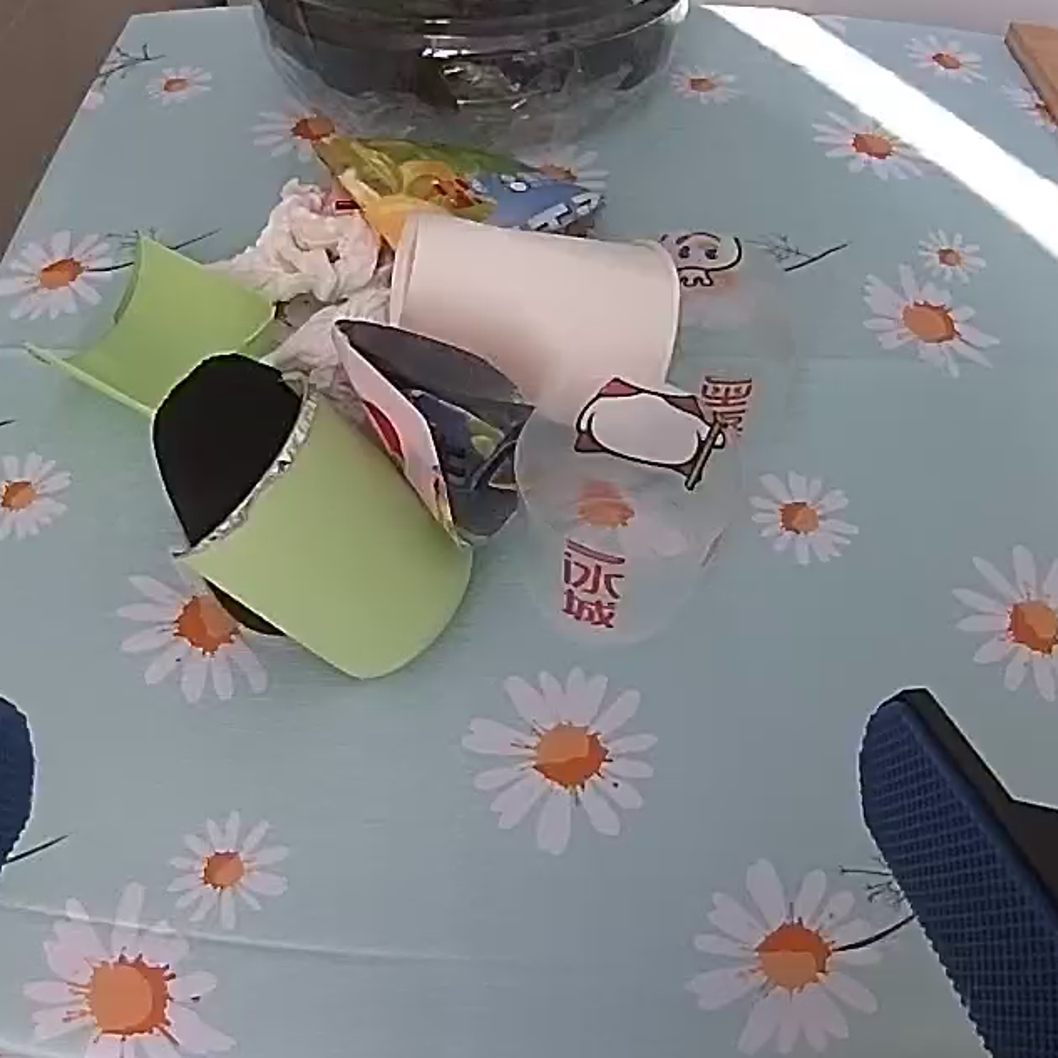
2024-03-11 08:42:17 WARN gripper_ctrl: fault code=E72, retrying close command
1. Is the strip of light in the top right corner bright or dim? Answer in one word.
Bright
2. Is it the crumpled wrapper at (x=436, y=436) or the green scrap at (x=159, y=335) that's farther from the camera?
Farther: the green scrap
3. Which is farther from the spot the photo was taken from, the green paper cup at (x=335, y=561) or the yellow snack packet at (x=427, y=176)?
That's the yellow snack packet.
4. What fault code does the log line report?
E72
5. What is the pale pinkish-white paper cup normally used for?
Holding drinks
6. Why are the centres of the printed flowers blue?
The centres of the printed flowers are orange, not blue.
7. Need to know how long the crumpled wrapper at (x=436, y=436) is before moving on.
7.3 centimetres, roughly.
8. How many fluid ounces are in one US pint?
16 fluid ounces
